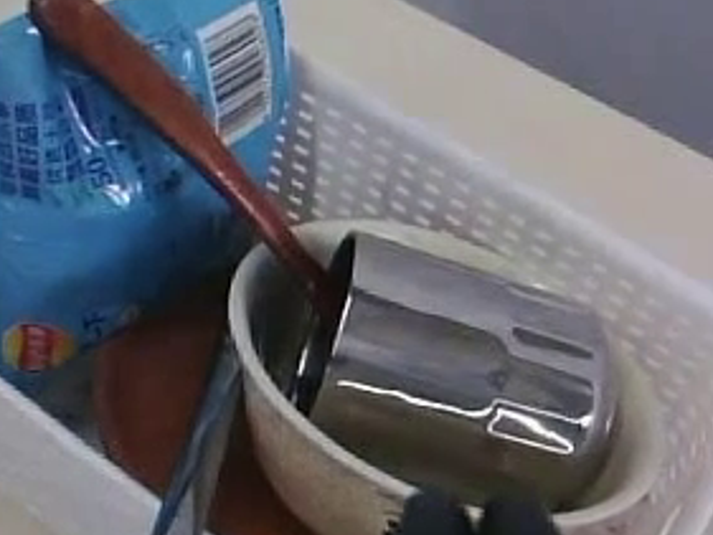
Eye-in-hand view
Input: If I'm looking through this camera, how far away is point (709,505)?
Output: It's roughly 321 millimetres from the lens.
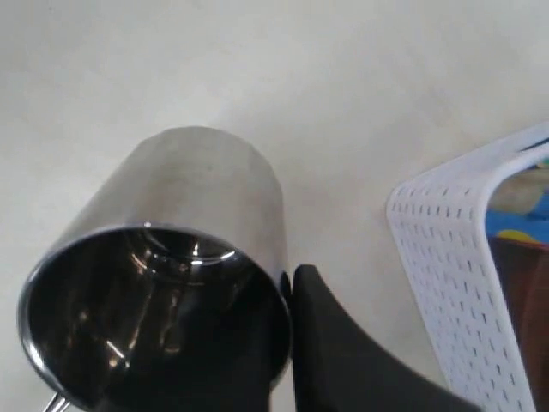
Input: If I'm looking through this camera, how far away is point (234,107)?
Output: It's roughly 212 millimetres from the lens.
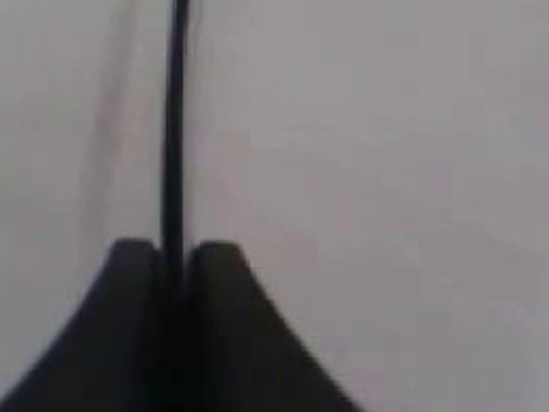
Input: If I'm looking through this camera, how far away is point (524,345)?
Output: It's roughly 225 millimetres from the lens.
